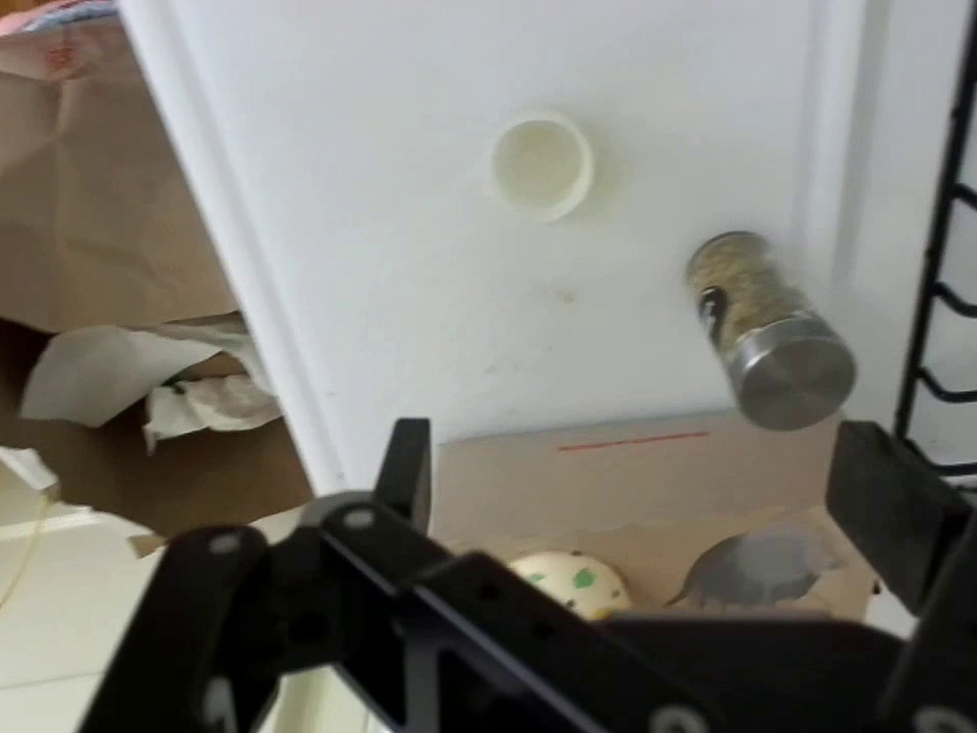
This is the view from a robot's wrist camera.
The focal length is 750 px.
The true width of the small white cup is 0.04 metres.
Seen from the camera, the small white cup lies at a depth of 0.32 metres.
